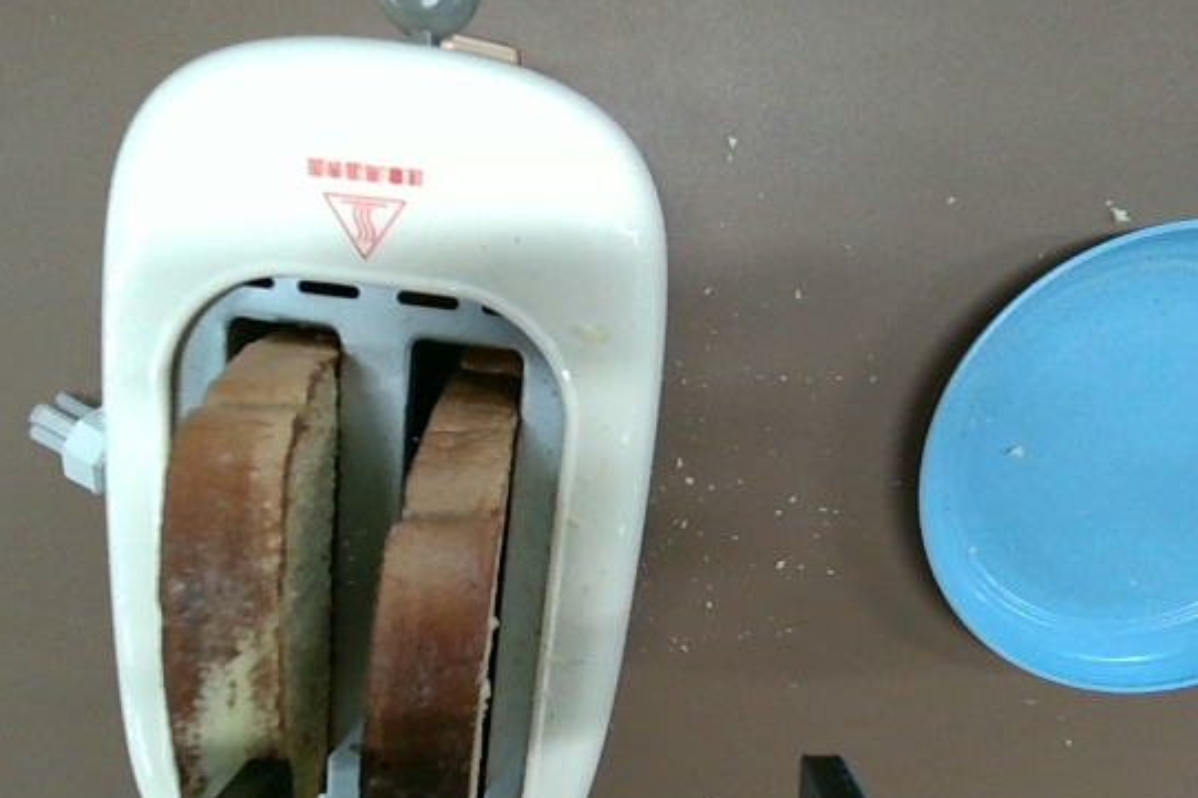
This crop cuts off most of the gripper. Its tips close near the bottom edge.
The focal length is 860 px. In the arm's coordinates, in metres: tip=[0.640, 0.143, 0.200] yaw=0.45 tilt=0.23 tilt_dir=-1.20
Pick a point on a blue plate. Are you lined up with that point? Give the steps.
Blue plate: pixel (1115, 460)
Spot straight below the gripper: (565, 647)
Offset right in the image ≈ 0.220 m
Offset up in the image ≈ -0.009 m (measured parallel to the ground, though from here the point appears above the landing spot)
Image right, in the arm's axes = (cos(yaw), sin(yaw)) = (cos(0.45), sin(0.45)) = (0.900, 0.435)
Image up, in the arm's axes = (-sin(yaw), cos(yaw)) = (-0.435, 0.900)
Move = offset right · image right + offset up · image up = 0.220 · (0.900, 0.435) + (-0.009) · (-0.435, 0.900) = (0.202, 0.088) m
Goal = tip + move = (0.640, 0.143) + (0.202, 0.088) = (0.842, 0.231) m
Distance to move = √(0.202² + 0.088²) = 0.220 m
Lined up (within 0.02 m)? 0.220 ≥ 0.02, so no
